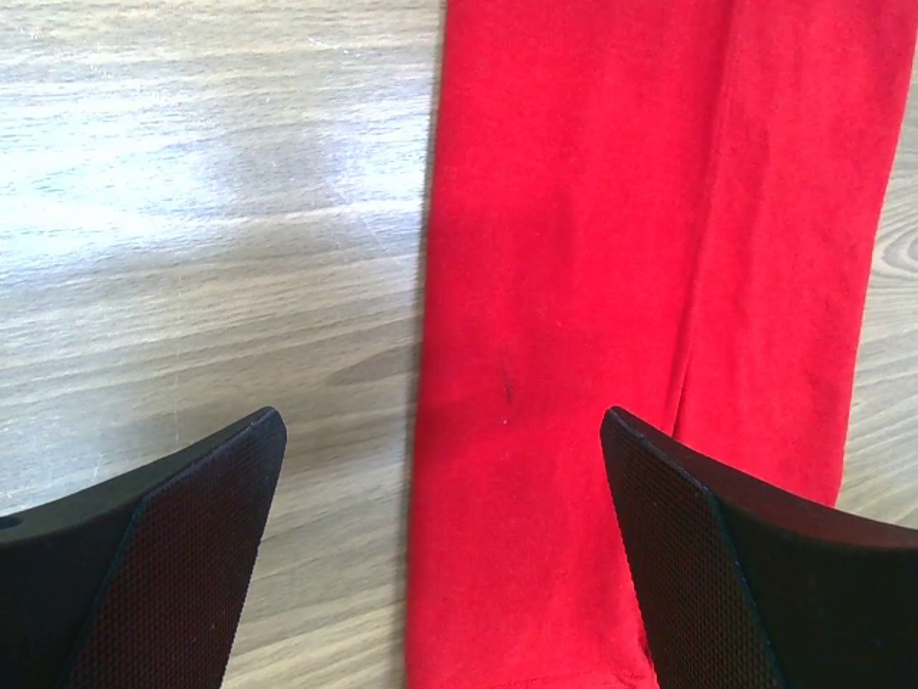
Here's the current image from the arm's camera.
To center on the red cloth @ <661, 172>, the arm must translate right.
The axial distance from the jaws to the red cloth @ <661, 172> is 112 millimetres.
